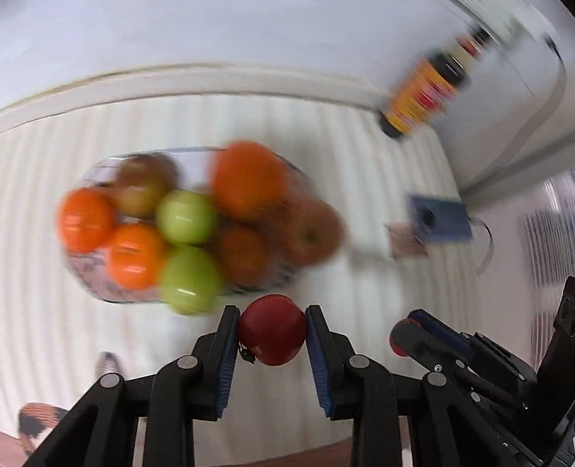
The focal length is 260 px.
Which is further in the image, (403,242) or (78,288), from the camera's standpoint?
(403,242)

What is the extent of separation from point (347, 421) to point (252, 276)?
0.758 feet

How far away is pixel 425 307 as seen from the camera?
0.339m

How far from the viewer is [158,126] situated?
0.936 feet

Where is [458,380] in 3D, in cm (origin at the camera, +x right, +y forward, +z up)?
(9.4, 10.3, -7.7)

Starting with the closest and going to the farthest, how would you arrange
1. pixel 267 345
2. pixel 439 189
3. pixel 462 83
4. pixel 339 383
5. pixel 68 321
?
pixel 339 383
pixel 267 345
pixel 68 321
pixel 462 83
pixel 439 189

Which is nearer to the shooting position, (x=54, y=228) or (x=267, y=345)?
(x=267, y=345)

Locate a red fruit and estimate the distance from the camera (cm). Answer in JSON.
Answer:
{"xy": [272, 329], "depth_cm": 10.3}

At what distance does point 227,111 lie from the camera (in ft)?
1.045

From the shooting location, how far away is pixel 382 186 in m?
0.363

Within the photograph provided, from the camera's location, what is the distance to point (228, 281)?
234 millimetres

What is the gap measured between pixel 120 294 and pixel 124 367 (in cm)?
8.4

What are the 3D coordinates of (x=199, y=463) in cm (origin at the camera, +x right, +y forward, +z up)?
(-9.7, 20.1, -26.6)

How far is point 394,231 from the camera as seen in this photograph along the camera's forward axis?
1.150 ft

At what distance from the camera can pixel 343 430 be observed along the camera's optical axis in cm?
26.0

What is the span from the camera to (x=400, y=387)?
2.47 inches

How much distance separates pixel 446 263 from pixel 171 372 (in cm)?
42.8

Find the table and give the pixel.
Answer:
(13, 274)

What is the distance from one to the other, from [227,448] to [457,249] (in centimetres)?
45.9
